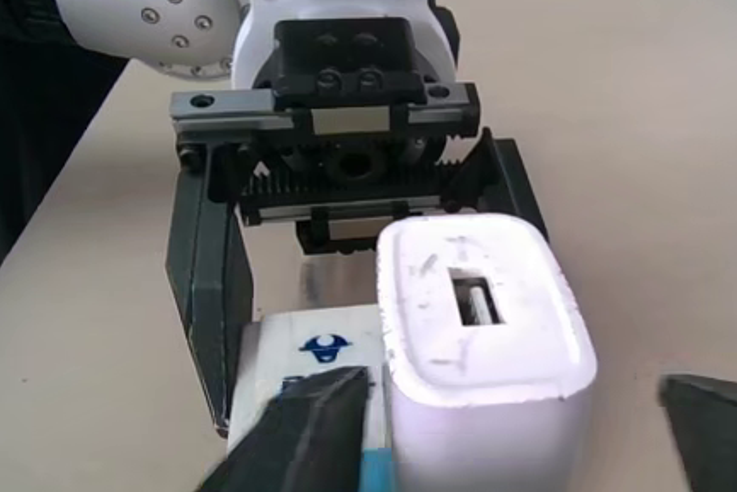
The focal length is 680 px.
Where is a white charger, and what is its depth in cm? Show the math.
Position in the image: (491, 351)
Endpoints: (390, 428), (587, 417)
Size in pixels = sqrt((587 - 390)^2 + (428 - 417)^2) = 197 px
True size: about 2.6 cm
Depth = focal length * true size / size in pixels = 680 * 2.6 / 197 = 9.0 cm
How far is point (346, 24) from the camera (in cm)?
16.7
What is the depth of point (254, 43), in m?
0.172
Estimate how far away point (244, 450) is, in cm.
7.4
